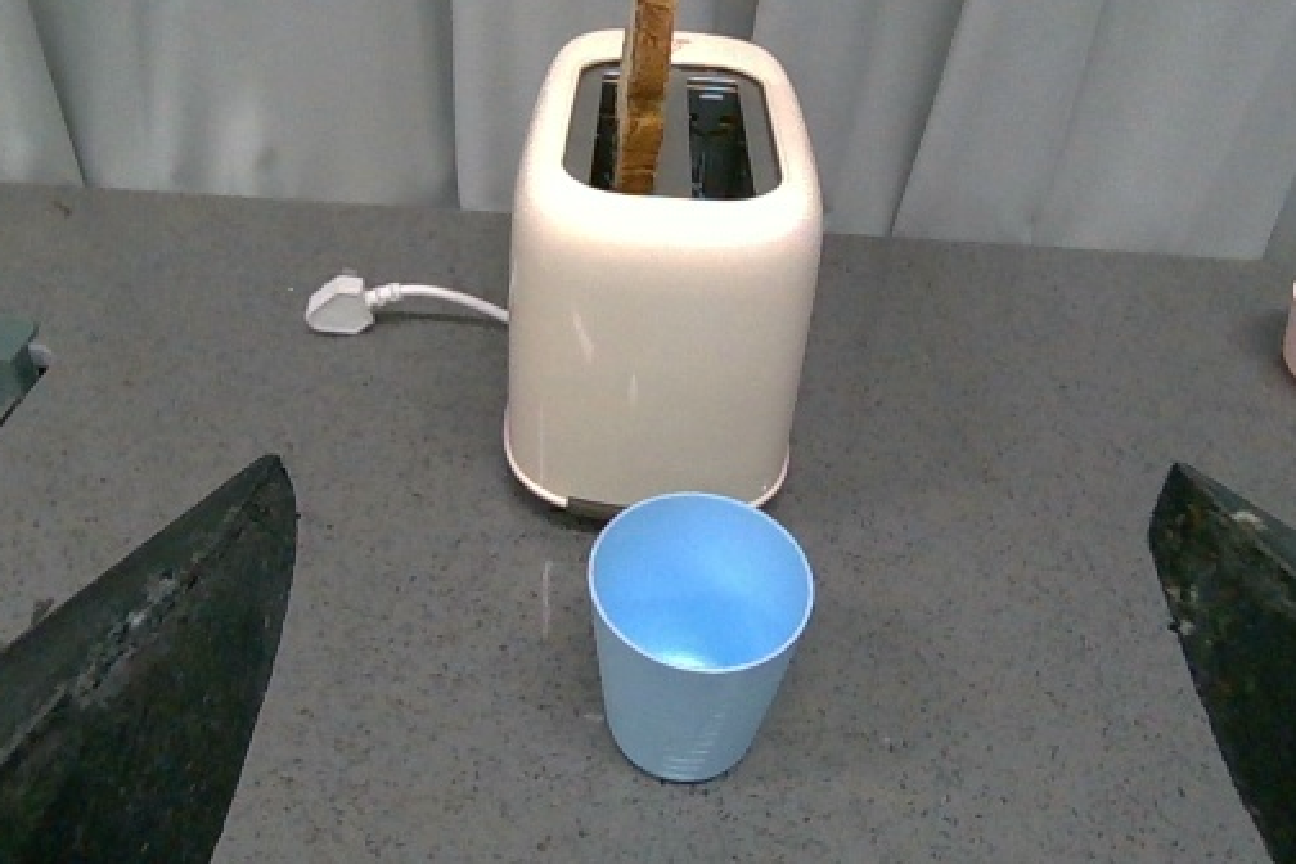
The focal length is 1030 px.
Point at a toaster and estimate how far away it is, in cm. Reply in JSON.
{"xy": [662, 297], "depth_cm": 40.5}
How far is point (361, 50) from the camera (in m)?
0.68
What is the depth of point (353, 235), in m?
0.69
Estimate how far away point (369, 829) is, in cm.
35.7
